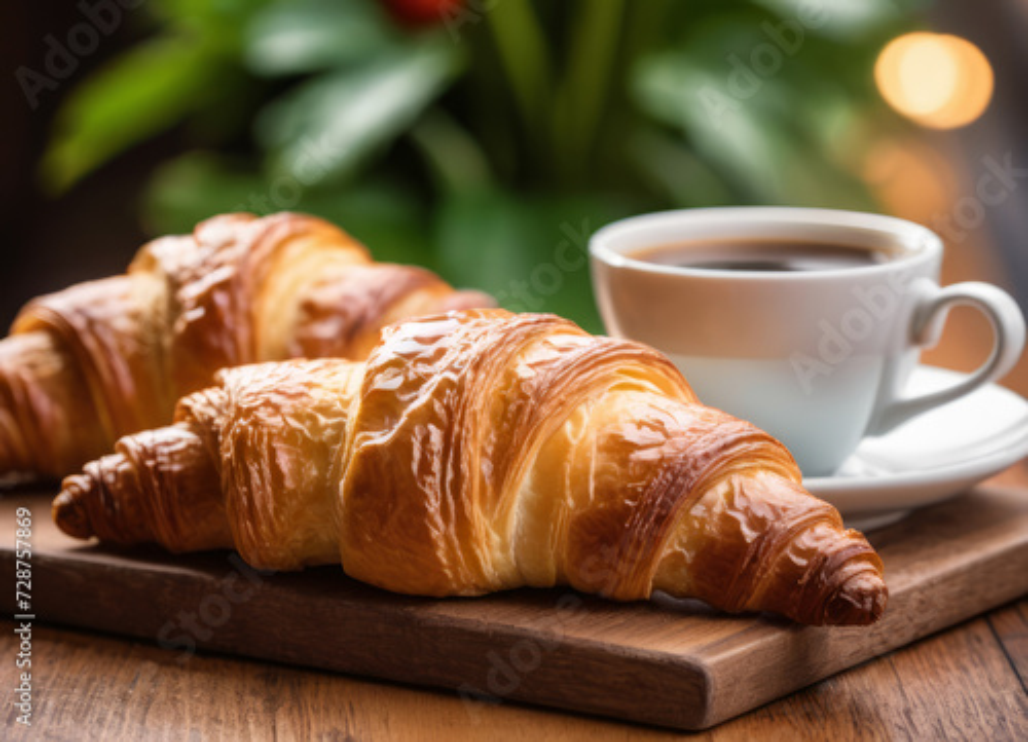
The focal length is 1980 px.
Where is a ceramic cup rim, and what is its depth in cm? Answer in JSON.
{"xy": [753, 218], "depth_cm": 48.6}
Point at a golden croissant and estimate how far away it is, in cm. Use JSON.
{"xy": [486, 477], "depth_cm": 39.5}
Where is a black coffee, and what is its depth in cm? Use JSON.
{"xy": [761, 255], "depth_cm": 47.8}
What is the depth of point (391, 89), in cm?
71.8
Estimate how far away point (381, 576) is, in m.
0.40
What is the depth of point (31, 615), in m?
0.43
